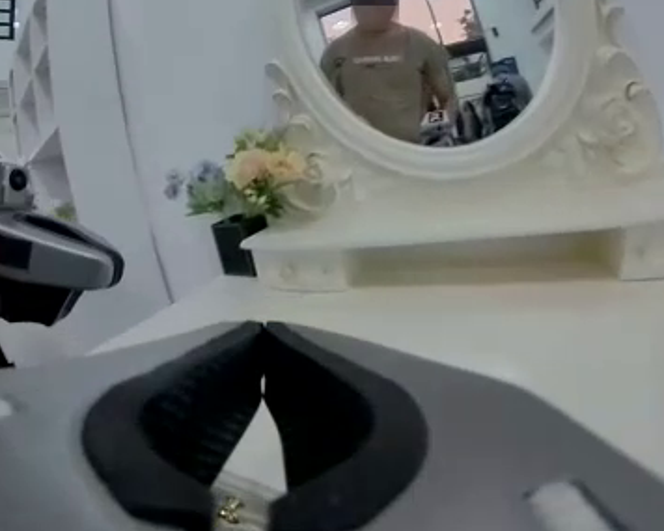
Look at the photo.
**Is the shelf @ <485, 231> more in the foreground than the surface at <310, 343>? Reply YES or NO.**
NO

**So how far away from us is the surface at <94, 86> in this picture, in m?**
0.647

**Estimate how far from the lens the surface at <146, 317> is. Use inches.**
38.5

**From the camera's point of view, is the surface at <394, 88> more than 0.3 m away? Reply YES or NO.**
YES

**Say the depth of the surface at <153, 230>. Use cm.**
95.5

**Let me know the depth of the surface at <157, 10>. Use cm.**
51.9

